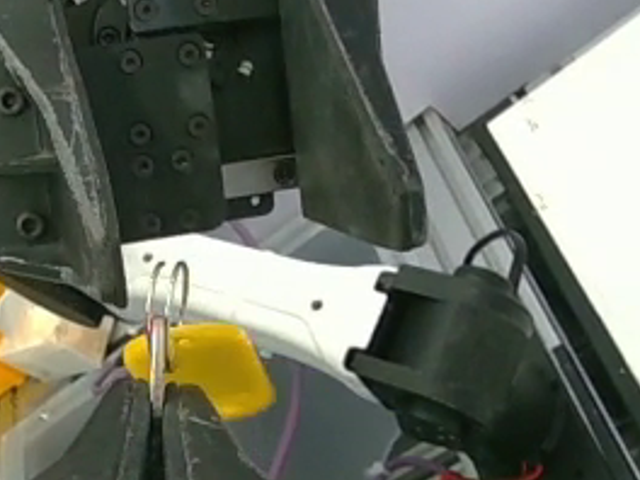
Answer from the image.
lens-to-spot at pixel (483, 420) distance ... 49.0 cm
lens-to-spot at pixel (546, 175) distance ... 69.7 cm
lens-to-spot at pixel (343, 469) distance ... 66.7 cm
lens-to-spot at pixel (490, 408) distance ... 49.4 cm
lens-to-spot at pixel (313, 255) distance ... 80.4 cm
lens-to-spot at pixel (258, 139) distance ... 25.0 cm
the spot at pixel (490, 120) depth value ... 75.9 cm
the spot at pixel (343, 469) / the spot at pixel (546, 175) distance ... 24.8 cm
